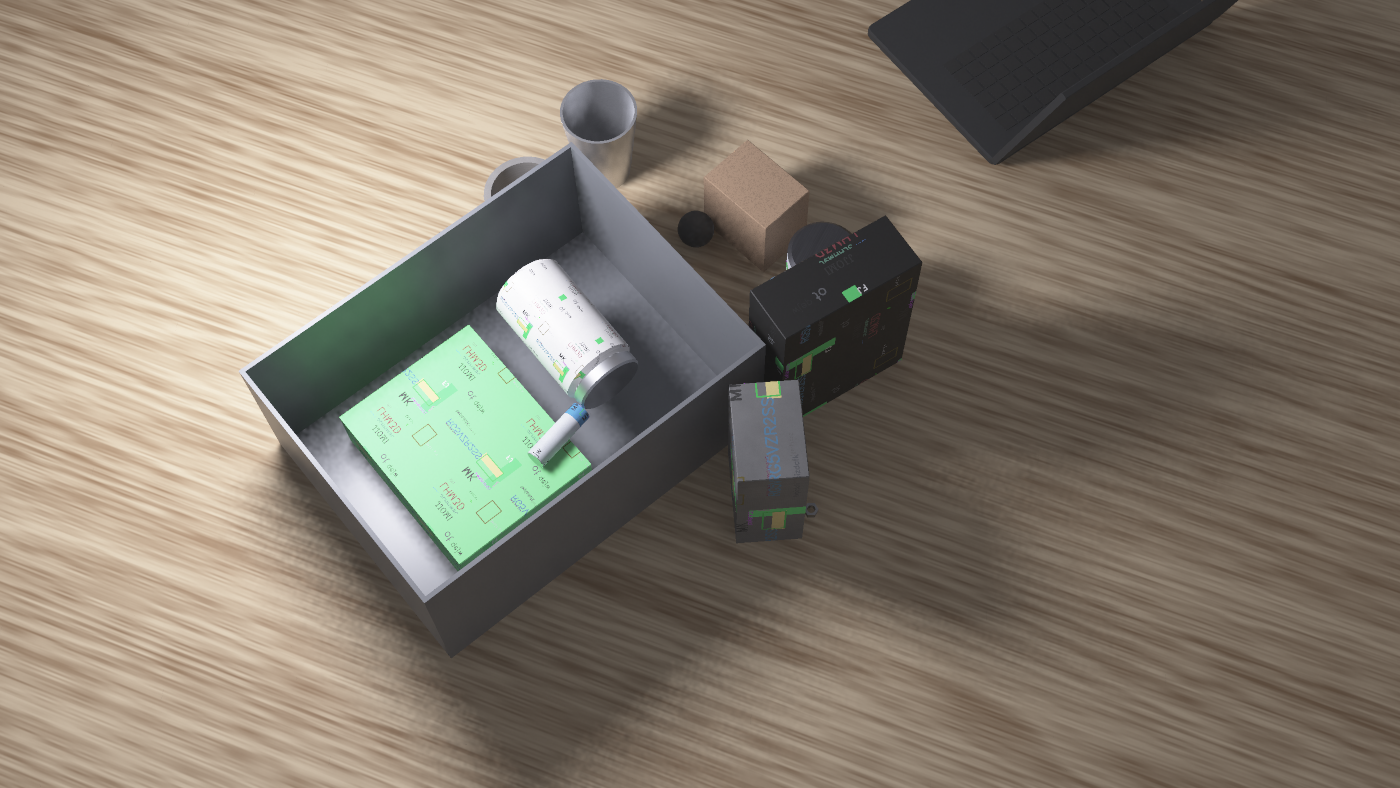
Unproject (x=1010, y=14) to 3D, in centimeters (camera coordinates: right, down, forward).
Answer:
(35.9, -43.9, 199.1)

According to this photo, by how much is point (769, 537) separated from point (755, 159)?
15.85 inches

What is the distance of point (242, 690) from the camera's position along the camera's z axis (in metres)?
1.669

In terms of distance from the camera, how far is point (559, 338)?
1.680 metres

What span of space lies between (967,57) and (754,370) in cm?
53.3

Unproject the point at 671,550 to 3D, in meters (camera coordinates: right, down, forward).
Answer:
(-0.029, 0.157, 1.726)

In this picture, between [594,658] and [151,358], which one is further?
[151,358]

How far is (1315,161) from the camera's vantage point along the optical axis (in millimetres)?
1915

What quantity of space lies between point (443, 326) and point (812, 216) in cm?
42.0

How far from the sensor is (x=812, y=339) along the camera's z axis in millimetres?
1629

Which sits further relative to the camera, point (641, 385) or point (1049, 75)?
point (1049, 75)

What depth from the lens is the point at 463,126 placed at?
1947 mm

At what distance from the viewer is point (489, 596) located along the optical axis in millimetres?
1626

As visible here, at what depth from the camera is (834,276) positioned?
1.620 m

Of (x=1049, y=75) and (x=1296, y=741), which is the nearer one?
(x=1296, y=741)

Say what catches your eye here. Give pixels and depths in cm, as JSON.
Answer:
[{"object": "box", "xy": [767, 460], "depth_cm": 159.1}]

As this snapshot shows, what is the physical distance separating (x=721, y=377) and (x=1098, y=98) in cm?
63.4

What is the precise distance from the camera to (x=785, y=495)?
1621 millimetres
